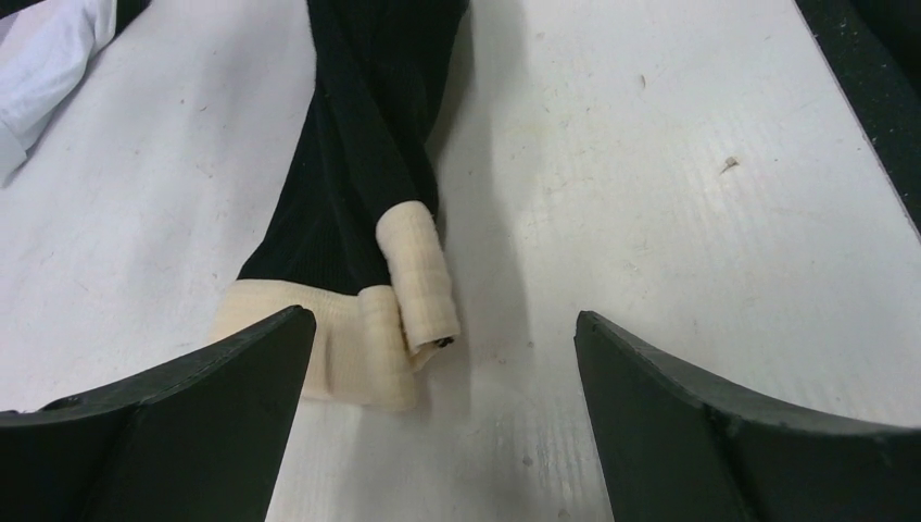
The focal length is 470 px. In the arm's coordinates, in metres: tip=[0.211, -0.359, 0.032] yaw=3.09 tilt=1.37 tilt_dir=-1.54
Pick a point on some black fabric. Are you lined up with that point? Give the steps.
Black fabric: pixel (360, 171)
Where the gripper would land if lowered vertically: (441, 320)
Gap right in the image ≈ -0.018 m
Gap up in the image ≈ 0.044 m
Image right, in the arm's axes = (cos(yaw), sin(yaw)) = (cos(3.09), sin(3.09)) = (-0.999, 0.052)
Image up, in the arm's axes = (-sin(yaw), cos(yaw)) = (-0.052, -0.999)
Move = gap right × image right + gap up × image up = -0.018 × (-0.999, 0.052) + 0.044 × (-0.052, -0.999) = (0.016, -0.045) m
Goal = tip + move = (0.211, -0.359) + (0.016, -0.045) = (0.227, -0.404) m
Distance to move = √(0.016² + (-0.045)²) = 0.048 m
Lined up (within 0.02 m)? 0.048 ≥ 0.02, so no
